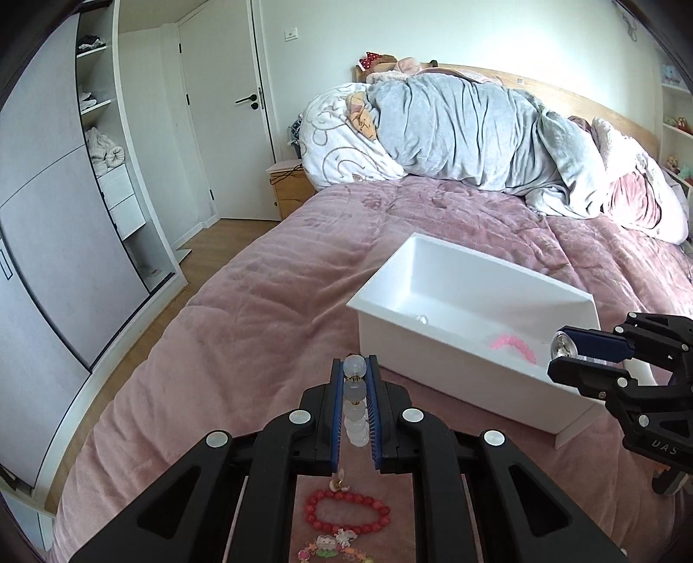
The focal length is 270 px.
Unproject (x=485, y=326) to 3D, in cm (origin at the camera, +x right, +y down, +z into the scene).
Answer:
(20.5, 4.1, 36.1)

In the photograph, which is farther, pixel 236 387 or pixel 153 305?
pixel 153 305

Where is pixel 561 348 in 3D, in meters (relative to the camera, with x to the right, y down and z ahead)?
(0.128, 0.030, 0.121)

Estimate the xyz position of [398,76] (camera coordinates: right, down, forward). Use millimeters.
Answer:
(206, -933, 808)

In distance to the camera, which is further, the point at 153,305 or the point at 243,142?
the point at 243,142

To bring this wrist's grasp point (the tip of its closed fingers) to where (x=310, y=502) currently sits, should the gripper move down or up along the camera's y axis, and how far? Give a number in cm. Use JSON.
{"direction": "down", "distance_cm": 16.1}

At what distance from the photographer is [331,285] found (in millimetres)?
425

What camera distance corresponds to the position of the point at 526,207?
26.86 inches

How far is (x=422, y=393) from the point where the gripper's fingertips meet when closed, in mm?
191

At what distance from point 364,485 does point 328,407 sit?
0.622 ft

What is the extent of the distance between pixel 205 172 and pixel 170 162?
37.4cm

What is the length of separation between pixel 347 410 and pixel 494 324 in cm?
33.2

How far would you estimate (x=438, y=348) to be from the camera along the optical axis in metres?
0.238

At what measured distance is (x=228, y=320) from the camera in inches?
13.79

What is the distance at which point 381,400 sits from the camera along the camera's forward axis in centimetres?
8.8

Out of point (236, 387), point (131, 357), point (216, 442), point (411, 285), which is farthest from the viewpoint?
point (131, 357)

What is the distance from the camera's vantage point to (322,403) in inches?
3.53

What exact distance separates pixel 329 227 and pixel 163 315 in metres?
1.315

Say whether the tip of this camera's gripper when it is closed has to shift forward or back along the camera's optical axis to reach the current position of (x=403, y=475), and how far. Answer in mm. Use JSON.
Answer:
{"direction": "forward", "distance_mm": 84}

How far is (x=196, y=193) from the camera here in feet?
6.465

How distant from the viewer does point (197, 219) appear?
81.86 inches

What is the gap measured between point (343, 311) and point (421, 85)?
827mm

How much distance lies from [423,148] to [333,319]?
0.669 m

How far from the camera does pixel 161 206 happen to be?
166.3cm

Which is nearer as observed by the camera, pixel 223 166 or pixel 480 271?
pixel 480 271

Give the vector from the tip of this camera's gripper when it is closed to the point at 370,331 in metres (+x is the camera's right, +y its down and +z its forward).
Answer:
(0.024, 0.001, 0.157)

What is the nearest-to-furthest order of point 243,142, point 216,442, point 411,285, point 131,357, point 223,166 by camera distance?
point 216,442 → point 411,285 → point 131,357 → point 243,142 → point 223,166
